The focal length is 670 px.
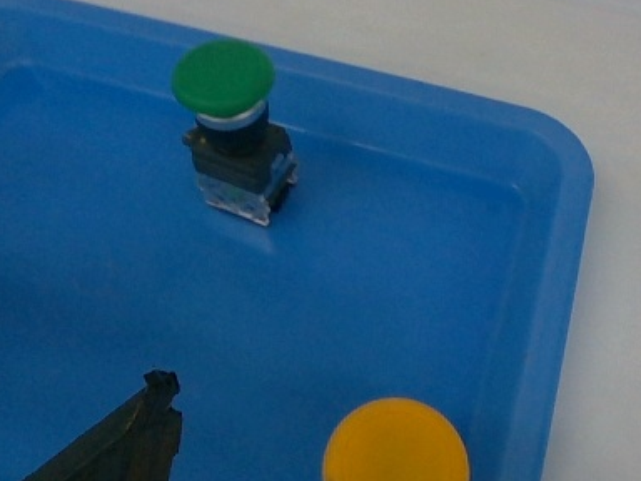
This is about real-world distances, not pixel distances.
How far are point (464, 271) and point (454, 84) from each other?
121 millimetres

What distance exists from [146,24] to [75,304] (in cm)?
14.6

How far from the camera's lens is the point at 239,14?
0.401 m

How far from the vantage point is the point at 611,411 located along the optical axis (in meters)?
0.251

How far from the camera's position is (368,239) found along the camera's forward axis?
0.300 m

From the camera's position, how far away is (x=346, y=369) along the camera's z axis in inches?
10.50

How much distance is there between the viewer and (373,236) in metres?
0.301

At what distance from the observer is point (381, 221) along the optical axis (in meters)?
0.305

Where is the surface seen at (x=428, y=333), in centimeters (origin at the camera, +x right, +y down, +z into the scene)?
(4.5, 3.8, 27.3)

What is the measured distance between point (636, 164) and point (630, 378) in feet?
0.384

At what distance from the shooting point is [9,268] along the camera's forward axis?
305mm

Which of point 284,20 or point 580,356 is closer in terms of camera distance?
point 580,356

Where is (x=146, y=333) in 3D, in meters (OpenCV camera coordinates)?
(-0.070, 0.038, 0.282)

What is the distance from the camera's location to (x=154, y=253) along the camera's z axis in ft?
0.995

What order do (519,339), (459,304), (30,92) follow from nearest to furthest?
(519,339), (459,304), (30,92)

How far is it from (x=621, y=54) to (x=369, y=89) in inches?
6.38

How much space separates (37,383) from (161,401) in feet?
0.655

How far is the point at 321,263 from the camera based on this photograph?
29.5cm

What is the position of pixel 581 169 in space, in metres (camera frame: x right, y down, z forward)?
(0.113, -0.031, 0.281)

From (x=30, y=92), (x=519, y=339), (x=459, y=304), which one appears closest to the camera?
(x=519, y=339)

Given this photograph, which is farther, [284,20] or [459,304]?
[284,20]

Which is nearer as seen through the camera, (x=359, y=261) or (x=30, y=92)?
(x=359, y=261)
